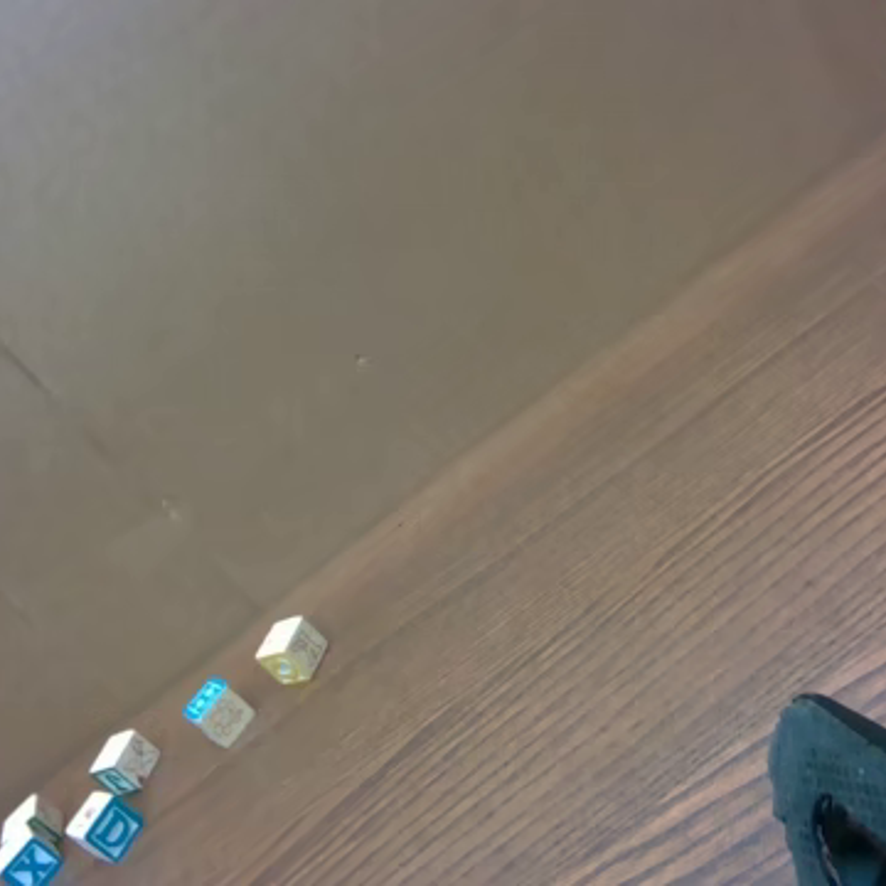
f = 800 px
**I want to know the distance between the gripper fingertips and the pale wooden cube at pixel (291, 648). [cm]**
43.9 cm

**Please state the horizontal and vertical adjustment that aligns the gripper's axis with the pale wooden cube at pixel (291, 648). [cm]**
left 6.7 cm, then down 26.7 cm

